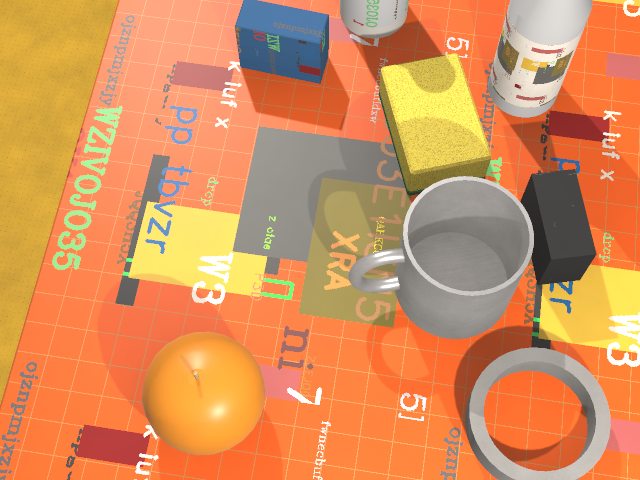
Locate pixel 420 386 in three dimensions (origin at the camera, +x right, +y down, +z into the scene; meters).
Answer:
(0.072, 0.105, 0.712)

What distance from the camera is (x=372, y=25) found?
0.81 metres

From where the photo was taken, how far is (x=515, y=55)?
735 mm

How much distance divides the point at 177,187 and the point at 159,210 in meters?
0.02

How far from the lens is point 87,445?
27.45 inches

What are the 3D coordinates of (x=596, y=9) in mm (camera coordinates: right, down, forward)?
(233, -194, 841)

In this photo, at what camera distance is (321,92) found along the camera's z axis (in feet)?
2.66

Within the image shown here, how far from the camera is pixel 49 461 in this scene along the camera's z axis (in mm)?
693

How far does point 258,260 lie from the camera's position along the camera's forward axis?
0.75 metres

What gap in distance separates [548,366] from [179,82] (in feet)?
1.21

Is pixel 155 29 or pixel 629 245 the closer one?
pixel 629 245

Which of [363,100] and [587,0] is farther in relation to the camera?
[363,100]

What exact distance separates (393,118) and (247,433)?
26.5cm

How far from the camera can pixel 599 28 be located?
833 millimetres

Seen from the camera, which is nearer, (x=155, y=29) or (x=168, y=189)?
(x=168, y=189)

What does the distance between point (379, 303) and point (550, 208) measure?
141 mm

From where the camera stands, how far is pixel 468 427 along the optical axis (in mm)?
687
